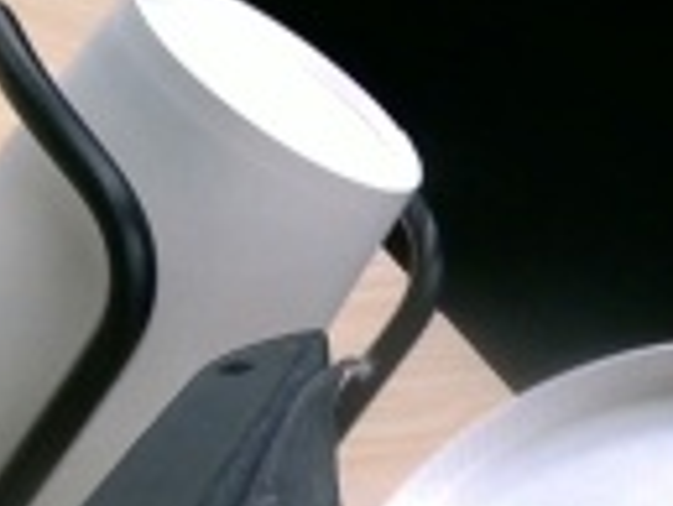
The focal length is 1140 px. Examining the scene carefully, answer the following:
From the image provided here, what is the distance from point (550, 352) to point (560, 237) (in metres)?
0.13

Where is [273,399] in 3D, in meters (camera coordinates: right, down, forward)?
(-0.005, 0.012, 0.092)

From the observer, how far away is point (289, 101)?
187 mm

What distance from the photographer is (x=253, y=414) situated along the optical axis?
8.9 cm

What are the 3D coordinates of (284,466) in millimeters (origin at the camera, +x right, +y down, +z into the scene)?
(-4, 16, 88)

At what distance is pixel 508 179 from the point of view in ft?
4.26

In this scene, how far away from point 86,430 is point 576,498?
84 mm

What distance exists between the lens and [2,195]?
7.36 inches

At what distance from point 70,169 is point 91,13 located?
0.46 m

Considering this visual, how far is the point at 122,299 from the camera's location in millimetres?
159

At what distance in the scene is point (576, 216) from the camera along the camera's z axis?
4.107 ft

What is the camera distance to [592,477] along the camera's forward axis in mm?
110

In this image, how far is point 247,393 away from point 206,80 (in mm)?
86

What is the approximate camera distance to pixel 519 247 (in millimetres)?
1288

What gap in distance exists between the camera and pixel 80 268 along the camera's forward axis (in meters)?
0.17

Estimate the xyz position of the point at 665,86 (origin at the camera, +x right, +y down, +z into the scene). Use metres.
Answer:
(0.355, -0.181, 1.199)
